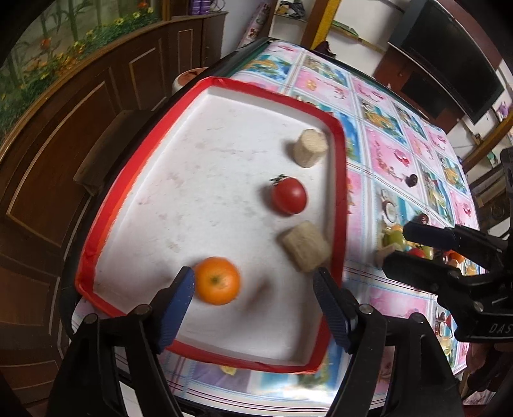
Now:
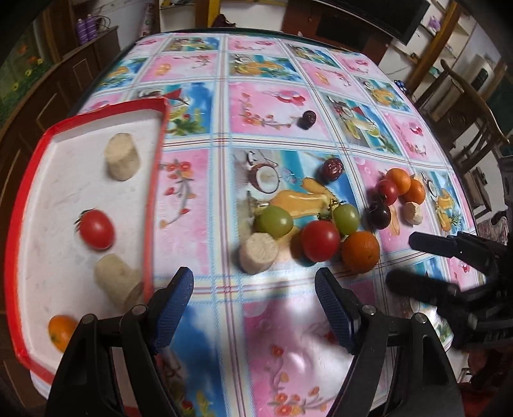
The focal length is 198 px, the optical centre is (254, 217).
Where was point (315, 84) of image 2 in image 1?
[414, 151]
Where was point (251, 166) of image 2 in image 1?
[383, 199]
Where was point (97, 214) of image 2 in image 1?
[298, 184]
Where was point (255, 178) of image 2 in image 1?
[385, 208]
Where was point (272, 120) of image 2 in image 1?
[392, 171]
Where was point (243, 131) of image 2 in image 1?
[379, 172]
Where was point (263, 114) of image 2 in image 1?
[388, 165]
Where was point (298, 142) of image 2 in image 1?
[406, 194]
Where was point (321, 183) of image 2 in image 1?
hidden
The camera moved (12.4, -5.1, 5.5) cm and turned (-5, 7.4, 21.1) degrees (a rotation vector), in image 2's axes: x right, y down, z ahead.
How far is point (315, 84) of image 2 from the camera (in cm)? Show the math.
In image 1: (414, 151)
Lens distortion: too large to triangulate
Estimated depth ~ 27.6 cm
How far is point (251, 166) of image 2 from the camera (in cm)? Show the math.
In image 1: (383, 199)
Lens distortion: too large to triangulate
Estimated depth ~ 18.3 cm
